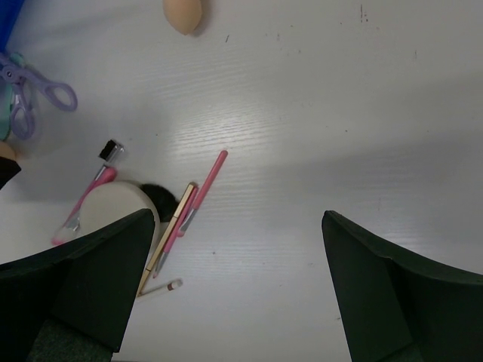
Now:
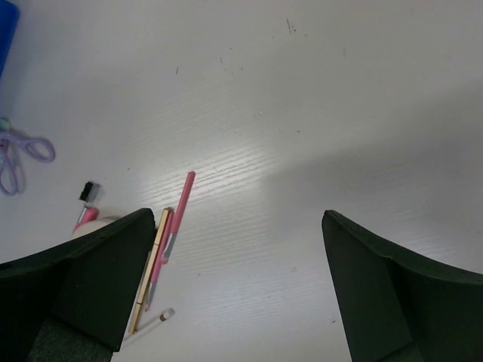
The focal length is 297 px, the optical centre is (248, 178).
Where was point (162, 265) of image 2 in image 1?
[177, 238]
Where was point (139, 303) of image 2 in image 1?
[149, 270]
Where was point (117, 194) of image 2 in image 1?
[140, 159]
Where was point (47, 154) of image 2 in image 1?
[69, 103]
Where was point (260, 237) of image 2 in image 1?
[284, 229]
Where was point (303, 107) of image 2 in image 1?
[357, 106]
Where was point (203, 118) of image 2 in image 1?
[247, 97]
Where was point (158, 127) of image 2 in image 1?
[195, 96]
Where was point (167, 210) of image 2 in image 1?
[193, 185]
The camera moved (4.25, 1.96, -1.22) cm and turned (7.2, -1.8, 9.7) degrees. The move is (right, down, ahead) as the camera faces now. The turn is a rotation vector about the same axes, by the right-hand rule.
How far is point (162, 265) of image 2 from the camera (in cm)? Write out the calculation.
Match in image 1: (177, 238)
Lens distortion: small
Without the rotation = (177, 238) rotated by (-7.2, 1.8, -9.7) degrees = (199, 288)
Shift in x = 199 - 162 = 37 px
Pixels from centre = 199 - 248 = -49 px
Depth = (focal length · move right - pixels from centre · move ahead) / shift = (297 · 4.25 - (-49) · (-1.22)) / 37 = (1262.25 - 59.78) / 37 = 1202.47 / 37 = 32.5 cm
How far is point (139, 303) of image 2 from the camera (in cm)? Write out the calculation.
Match in image 1: (149, 270)
Lens distortion: small
Without the rotation = (149, 270) rotated by (-7.2, 1.8, -9.7) degrees = (175, 327)
Shift in x = 175 - 139 = 36 px
Pixels from centre = 175 - 248 = -73 px
Depth = (focal length · move right - pixels from centre · move ahead) / shift = (297 · 4.25 - (-73) · (-1.22)) / 36 = (1262.25 - 89.06) / 36 = 1173.19 / 36 = 32.6 cm
